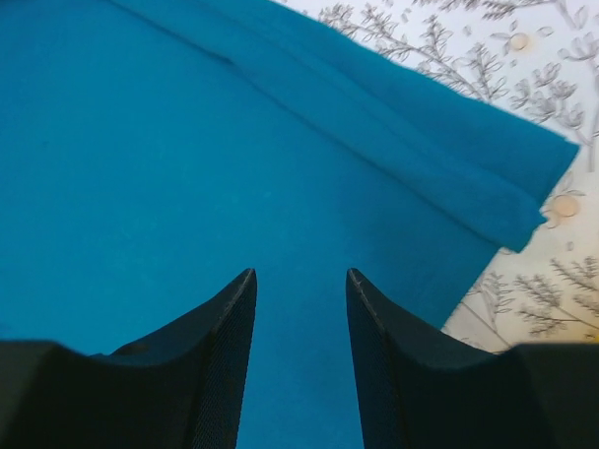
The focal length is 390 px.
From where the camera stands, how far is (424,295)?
0.225 m

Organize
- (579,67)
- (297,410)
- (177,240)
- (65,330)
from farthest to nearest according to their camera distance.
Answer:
(65,330)
(177,240)
(297,410)
(579,67)

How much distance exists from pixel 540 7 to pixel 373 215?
0.473 ft

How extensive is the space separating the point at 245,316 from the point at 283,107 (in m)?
0.170

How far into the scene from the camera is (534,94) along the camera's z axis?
0.209 meters

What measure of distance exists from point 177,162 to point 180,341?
0.221 meters

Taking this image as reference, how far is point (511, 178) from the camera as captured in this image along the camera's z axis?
0.203 metres

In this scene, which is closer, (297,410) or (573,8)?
(573,8)

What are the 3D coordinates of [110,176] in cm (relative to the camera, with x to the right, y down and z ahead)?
(-14.6, -3.7, 30.0)

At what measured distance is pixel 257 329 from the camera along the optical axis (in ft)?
0.850

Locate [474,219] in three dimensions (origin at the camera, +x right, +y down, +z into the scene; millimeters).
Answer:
(95, -3, 209)

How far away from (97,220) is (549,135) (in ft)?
1.017

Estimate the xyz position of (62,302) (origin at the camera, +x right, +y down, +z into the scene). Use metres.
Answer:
(-0.194, 0.064, 0.315)

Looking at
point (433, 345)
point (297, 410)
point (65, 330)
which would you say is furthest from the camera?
point (65, 330)

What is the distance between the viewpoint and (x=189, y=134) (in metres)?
0.277

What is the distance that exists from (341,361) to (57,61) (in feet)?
1.066

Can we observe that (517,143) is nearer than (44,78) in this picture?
Yes

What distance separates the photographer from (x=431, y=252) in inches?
8.82

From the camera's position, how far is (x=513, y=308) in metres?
0.211

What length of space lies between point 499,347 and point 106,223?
0.285 m

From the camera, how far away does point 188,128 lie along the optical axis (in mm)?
278

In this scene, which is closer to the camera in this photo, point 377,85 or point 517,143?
point 517,143

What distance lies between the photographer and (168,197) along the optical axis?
0.927 ft
